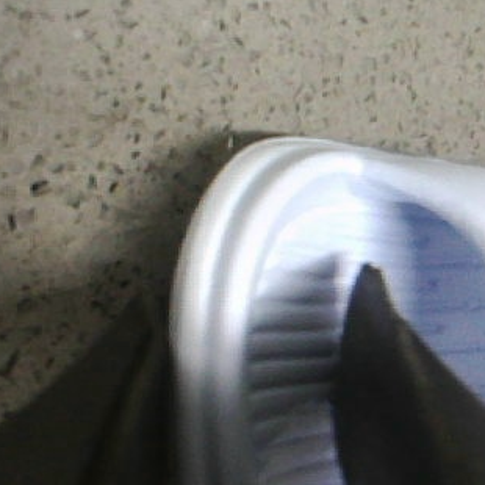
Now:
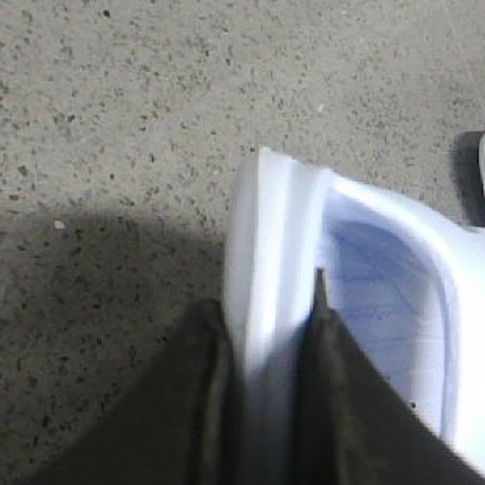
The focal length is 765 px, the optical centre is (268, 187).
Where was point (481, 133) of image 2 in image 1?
out of view
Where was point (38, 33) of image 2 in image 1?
out of view
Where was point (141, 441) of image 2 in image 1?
on the gripper
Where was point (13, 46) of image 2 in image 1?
out of view
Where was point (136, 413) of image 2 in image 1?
on the gripper
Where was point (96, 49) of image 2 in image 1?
out of view
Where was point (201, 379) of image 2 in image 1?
on the gripper
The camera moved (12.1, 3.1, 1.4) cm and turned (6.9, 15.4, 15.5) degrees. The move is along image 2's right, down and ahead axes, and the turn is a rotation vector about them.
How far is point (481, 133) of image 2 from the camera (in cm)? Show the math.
Same point in image 1: out of view, so can't triangulate
Estimated depth ≈ 43.3 cm
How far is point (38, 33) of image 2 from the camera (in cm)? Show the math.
Same point in image 1: out of view, so can't triangulate
Estimated depth ≈ 23.9 cm
